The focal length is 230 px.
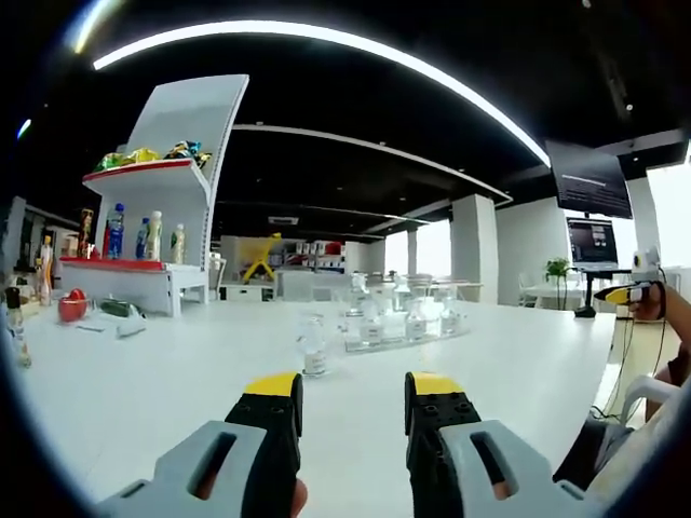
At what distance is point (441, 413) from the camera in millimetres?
58

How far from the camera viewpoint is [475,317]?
71.0cm

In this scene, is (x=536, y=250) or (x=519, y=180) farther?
(x=536, y=250)

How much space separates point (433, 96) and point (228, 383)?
2.950 metres

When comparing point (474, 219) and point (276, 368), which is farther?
point (474, 219)

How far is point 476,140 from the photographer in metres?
2.678

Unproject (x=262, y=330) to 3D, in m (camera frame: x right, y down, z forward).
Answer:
(-0.238, 0.181, 0.554)

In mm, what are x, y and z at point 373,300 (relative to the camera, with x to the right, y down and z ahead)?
(44, 83, 493)

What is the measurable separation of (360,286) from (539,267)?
204.69 inches

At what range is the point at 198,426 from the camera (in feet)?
0.460

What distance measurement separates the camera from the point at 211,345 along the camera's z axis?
1.250ft

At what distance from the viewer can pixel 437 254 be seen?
18.217 ft

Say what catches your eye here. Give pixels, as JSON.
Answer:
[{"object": "monitor", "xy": [592, 243]}, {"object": "white table", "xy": [162, 378]}, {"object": "small clear reagent bottle", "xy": [312, 348]}, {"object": "clear reagent rack", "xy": [405, 324]}]

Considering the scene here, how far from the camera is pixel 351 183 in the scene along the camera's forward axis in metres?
4.282

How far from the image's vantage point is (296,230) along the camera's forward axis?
6.061 meters

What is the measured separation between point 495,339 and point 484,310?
47.7 centimetres

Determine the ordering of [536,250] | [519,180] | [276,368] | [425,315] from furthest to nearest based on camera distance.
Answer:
[536,250] → [519,180] → [425,315] → [276,368]

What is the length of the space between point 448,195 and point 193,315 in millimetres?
5042
